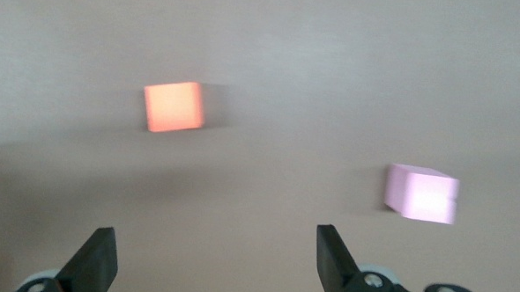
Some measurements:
how far left-right is the orange block at (174, 105) relative to the hand
A: 2.8 in to the right B: 2.8 in to the left
B
The orange block at (174, 105) is how far from the camera?
A: 28.8 in B: 48.0 in C: 17.3 in
C
In the gripper frame, how far must I translate up or down so I'm aligned with the orange block at (174, 105)?
A: 1.1 in down B: 1.1 in up
B
How far are you from the pink block at (420, 193)? Measure from the fingertips.
A: 121.1 in B: 60.4 in C: 15.0 in D: 30.1 in
C
